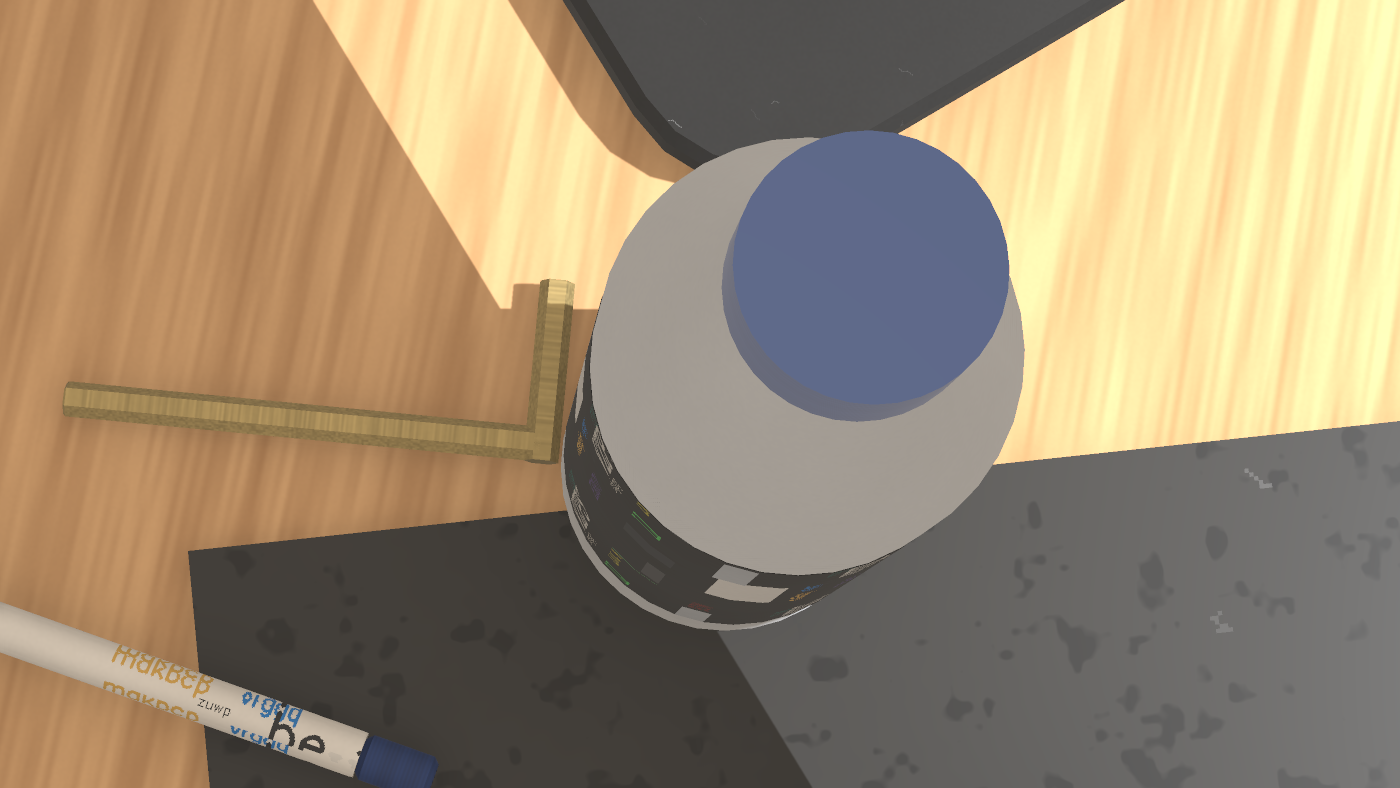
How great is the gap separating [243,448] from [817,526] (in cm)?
15.6

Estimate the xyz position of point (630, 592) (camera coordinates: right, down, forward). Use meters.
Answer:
(-0.011, 0.032, 0.468)

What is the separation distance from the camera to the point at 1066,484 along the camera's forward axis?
0.487 m

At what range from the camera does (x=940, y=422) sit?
340 millimetres

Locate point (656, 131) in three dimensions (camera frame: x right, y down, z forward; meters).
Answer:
(-0.007, -0.044, 0.485)

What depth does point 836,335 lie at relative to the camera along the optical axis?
31.0 cm

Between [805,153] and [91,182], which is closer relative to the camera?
[805,153]

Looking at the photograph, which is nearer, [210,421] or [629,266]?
[629,266]

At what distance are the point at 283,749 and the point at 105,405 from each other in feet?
0.208

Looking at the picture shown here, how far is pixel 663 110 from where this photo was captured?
0.483m

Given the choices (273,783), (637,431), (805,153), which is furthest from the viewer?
(273,783)

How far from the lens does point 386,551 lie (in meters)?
0.475

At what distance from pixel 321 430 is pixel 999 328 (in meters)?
0.159

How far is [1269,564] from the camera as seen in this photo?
48.7cm

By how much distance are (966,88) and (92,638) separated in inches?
6.72

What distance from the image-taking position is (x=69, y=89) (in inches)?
19.10

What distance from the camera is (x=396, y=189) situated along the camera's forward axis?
48.7 cm
